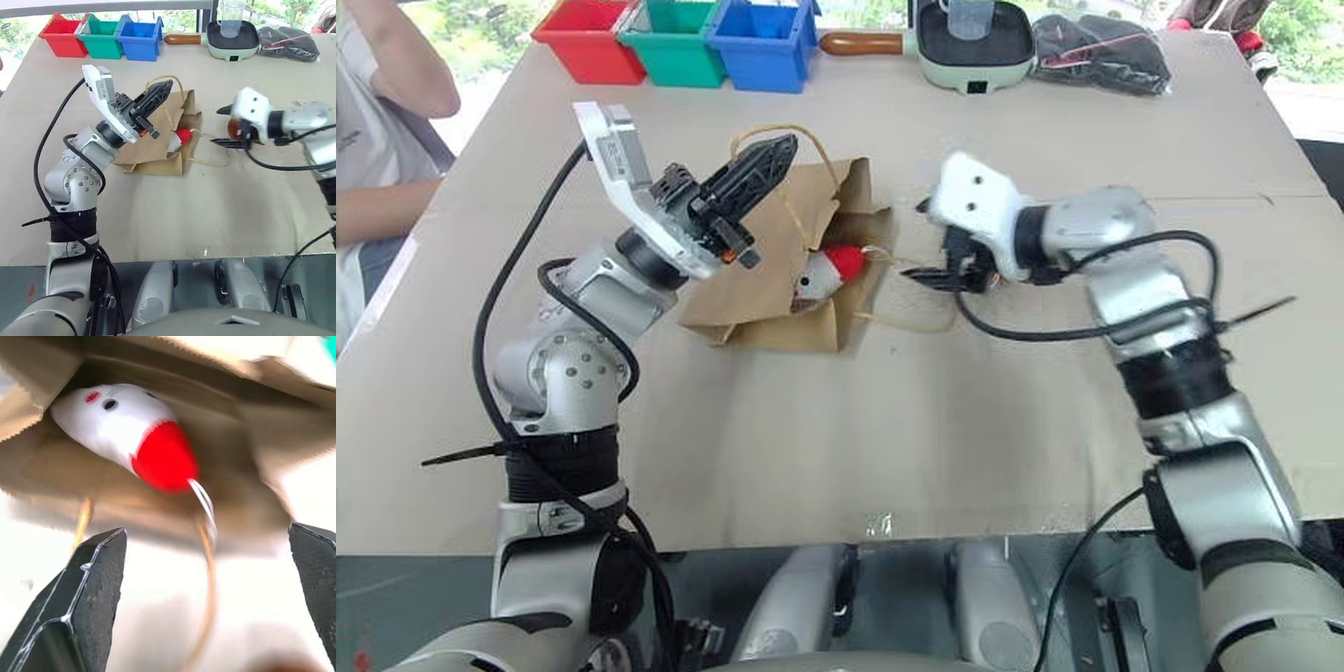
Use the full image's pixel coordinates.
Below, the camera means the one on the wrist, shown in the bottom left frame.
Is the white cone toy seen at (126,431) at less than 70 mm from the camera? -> no
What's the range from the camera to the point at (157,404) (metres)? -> I'd estimate 0.162 m.
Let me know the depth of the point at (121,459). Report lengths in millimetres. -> Looks like 155 mm.
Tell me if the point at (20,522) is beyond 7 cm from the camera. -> yes
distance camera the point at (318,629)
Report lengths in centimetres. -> 7.9 cm, roughly.
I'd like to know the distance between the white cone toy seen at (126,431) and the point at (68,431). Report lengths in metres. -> Estimated: 0.043 m.
